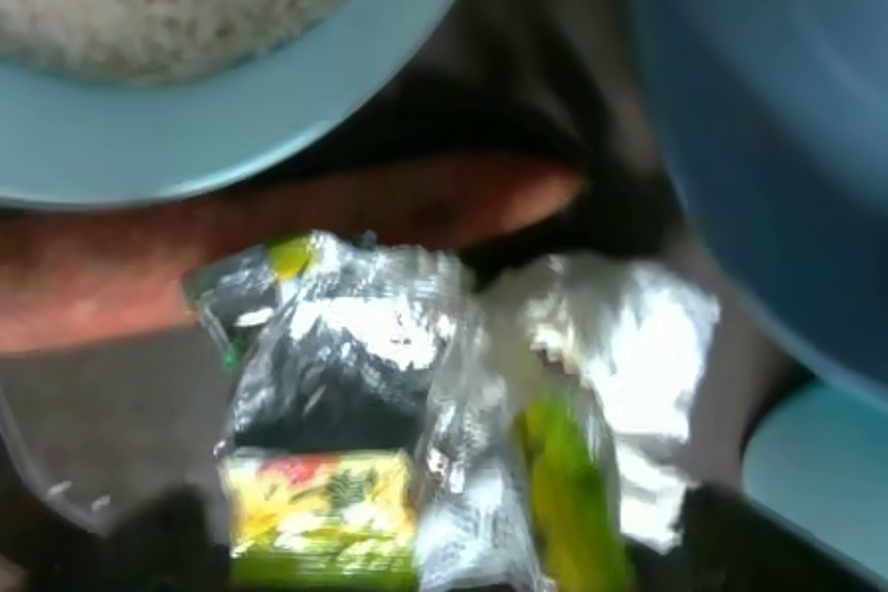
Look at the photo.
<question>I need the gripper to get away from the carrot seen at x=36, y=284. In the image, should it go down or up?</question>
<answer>down</answer>
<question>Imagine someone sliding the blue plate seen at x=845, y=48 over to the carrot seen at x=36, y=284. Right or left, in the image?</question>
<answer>left</answer>
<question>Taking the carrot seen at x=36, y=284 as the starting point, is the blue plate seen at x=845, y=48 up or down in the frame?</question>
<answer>up</answer>
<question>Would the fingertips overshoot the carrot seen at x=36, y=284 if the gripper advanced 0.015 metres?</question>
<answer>No</answer>
